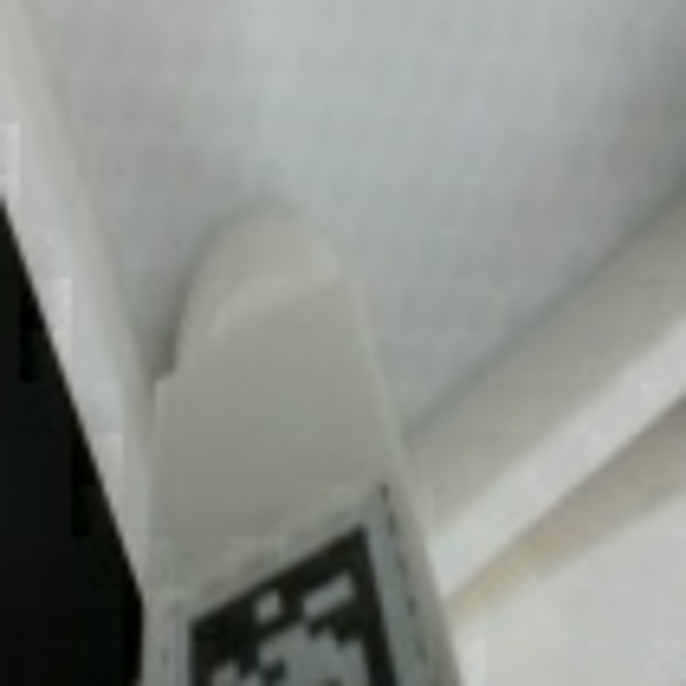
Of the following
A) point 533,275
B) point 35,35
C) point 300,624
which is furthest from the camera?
point 533,275

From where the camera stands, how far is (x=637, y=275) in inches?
7.19

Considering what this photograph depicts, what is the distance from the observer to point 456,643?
0.554 ft

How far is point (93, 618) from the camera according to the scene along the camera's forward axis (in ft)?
0.619

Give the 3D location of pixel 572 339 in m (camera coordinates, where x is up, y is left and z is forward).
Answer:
(0.000, -0.040, 0.180)

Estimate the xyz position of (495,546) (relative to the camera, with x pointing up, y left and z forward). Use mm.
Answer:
(-19, -25, 167)

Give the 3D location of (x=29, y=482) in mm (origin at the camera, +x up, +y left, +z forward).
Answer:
(-14, 57, 182)

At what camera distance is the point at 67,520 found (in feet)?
0.606

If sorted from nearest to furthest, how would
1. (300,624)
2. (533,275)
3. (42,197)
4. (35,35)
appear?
(300,624)
(42,197)
(35,35)
(533,275)

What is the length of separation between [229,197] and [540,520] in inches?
2.44

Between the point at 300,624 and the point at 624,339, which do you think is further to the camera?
the point at 624,339

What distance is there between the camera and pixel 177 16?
0.567 ft

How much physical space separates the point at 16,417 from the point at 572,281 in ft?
0.335

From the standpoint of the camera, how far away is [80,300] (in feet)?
0.501

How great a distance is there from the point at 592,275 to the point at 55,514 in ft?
0.333

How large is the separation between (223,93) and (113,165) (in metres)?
0.020

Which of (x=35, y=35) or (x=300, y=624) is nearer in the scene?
(x=300, y=624)

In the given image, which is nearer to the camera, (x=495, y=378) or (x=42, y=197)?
(x=42, y=197)

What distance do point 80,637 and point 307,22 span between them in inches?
3.01

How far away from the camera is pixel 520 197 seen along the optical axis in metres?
0.187

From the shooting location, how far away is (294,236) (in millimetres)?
174

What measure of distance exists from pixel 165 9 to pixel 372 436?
0.075 metres

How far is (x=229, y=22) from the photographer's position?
6.86 inches
